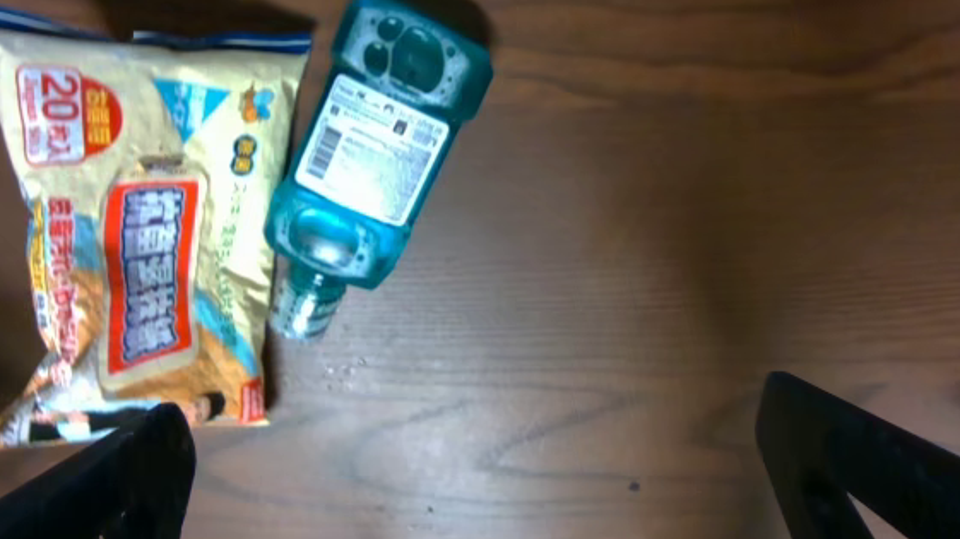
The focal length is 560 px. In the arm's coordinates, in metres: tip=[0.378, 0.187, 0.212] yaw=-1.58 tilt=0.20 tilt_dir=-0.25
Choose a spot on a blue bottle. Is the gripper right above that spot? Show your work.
Blue bottle: pixel (363, 144)
Spot straight below the gripper: (440, 203)
Gap right in the image ≈ -0.037 m
Gap up in the image ≈ 0.036 m
Image right, in the arm's axes = (cos(yaw), sin(yaw)) = (cos(-1.58), sin(-1.58)) = (-0.009, -1.000)
Image up, in the arm's axes = (-sin(yaw), cos(yaw)) = (1.000, -0.009)
Move = gap right × image right + gap up × image up = -0.037 × (-0.009, -1.000) + 0.036 × (1.000, -0.009) = (0.036, 0.037) m
New position = tip + move = (0.378, 0.187) + (0.036, 0.037) = (0.414, 0.224) m
Length of the move = √(0.036² + 0.037²) = 0.052 m
Lined up (within 0.02 m)? 0.052 ≥ 0.02, so no
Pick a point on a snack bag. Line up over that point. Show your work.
Snack bag: pixel (130, 221)
Spot straight below the gripper: (440, 203)
Gap right in the image ≈ -0.131 m
Gap up in the image ≈ 0.007 m, after correcting for the viewing angle (in raw pixels, the point is below the landing spot)
Image right, in the arm's axes = (cos(yaw), sin(yaw)) = (cos(-1.58), sin(-1.58)) = (-0.009, -1.000)
Image up, in the arm's axes = (-sin(yaw), cos(yaw)) = (1.000, -0.009)
Move = gap right × image right + gap up × image up = -0.131 × (-0.009, -1.000) + 0.007 × (1.000, -0.009) = (0.008, 0.131) m
New position = tip + move = (0.378, 0.187) + (0.008, 0.131) = (0.386, 0.318) m
Length of the move = √(0.008² + 0.131²) = 0.131 m
Lined up already (within 0.02 m)? 0.131 ≥ 0.02, so no
